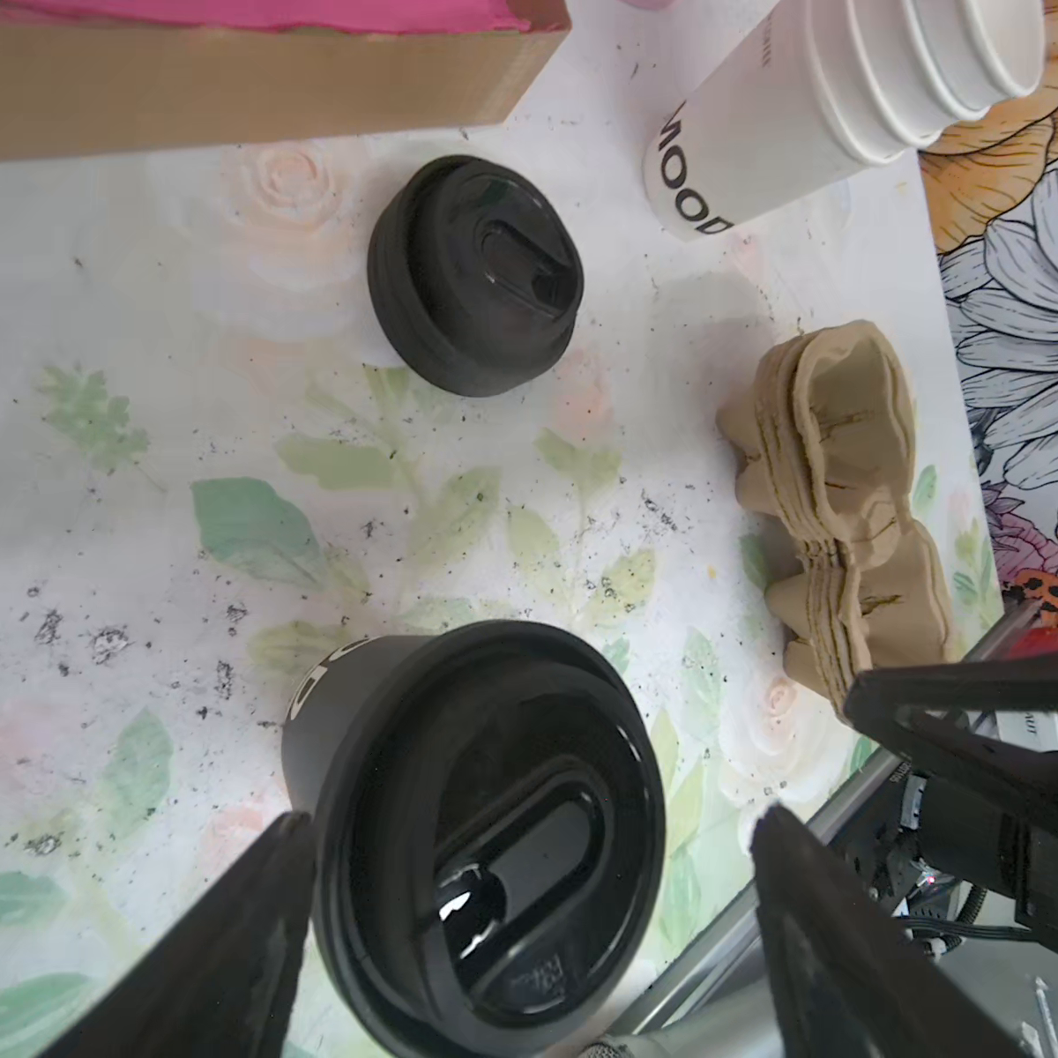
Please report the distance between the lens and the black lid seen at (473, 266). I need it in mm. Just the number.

227

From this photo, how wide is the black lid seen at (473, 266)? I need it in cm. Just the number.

8.6

